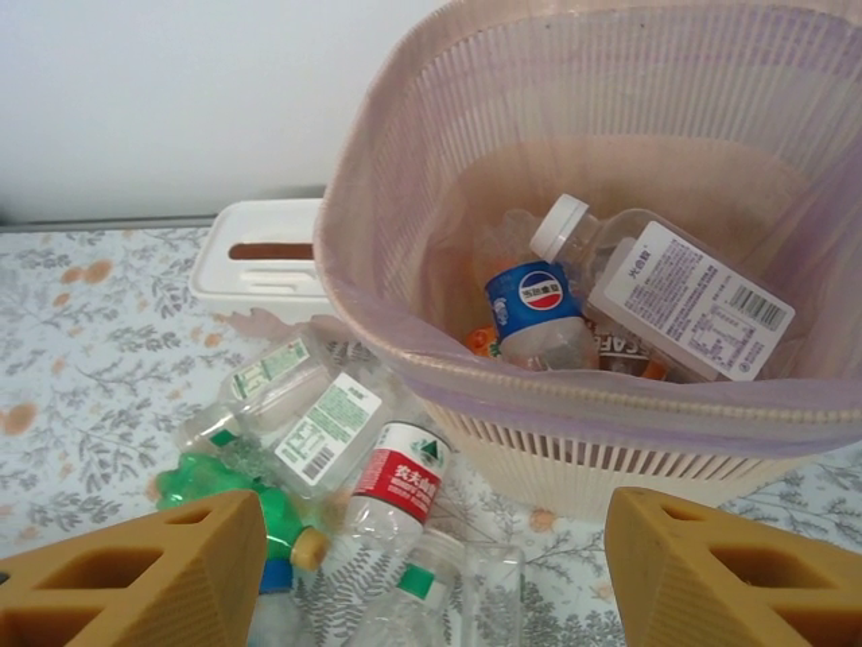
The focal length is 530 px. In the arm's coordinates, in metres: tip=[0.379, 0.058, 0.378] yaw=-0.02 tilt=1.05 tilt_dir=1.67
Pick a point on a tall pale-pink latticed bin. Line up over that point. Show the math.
Tall pale-pink latticed bin: at (404, 202)
Where the gripper would land: (536, 629)
Gap right in the image ≈ -0.041 m
Gap up in the image ≈ 0.205 m
Image right, in the arm's axes = (cos(yaw), sin(yaw)) = (cos(-0.02), sin(-0.02)) = (1.000, -0.020)
Image up, in the arm's axes = (-sin(yaw), cos(yaw)) = (0.020, 1.000)
Move = gap right × image right + gap up × image up = -0.041 × (1.000, -0.020) + 0.205 × (0.020, 1.000) = (-0.037, 0.206) m
Goal = tip + move = (0.379, 0.058) + (-0.037, 0.206) = (0.342, 0.264) m
Distance to move = √((-0.037)² + 0.206²) = 0.209 m
Lined up already (within 0.02 m)? 0.209 ≥ 0.02, so no
